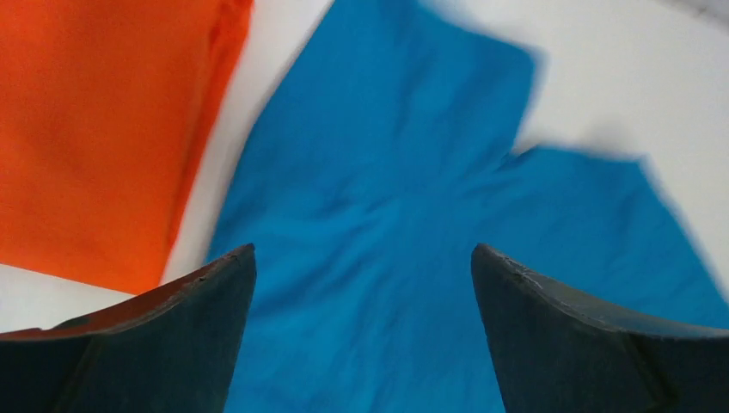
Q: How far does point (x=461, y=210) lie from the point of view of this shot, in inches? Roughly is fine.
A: Looks like 11 in.
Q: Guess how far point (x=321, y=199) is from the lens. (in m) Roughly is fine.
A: I'd estimate 0.25 m.
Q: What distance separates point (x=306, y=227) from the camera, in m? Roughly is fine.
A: Around 0.25 m.
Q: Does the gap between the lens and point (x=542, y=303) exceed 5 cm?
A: Yes.
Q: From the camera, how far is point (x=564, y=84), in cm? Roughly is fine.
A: Depth: 29 cm.
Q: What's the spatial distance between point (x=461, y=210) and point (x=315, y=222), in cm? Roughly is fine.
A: Roughly 11 cm in a straight line.
